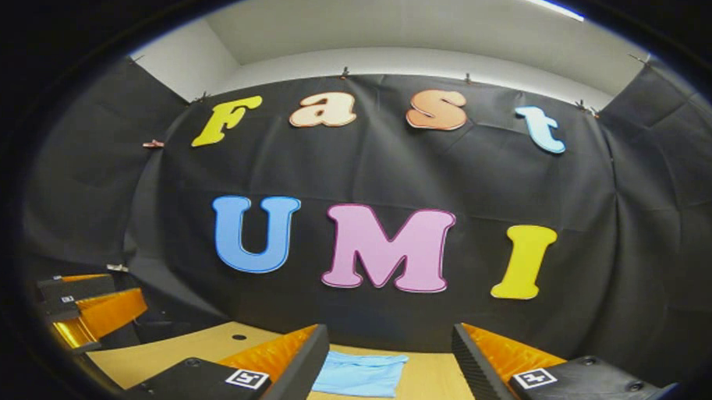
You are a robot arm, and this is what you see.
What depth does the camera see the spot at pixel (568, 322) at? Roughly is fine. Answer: I'd say 0.46 m.
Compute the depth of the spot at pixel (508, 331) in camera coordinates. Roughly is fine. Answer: Its depth is about 0.55 m.
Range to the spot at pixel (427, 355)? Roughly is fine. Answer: I'd estimate 0.56 m.
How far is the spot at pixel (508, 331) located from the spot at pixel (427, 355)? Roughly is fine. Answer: 0.30 m
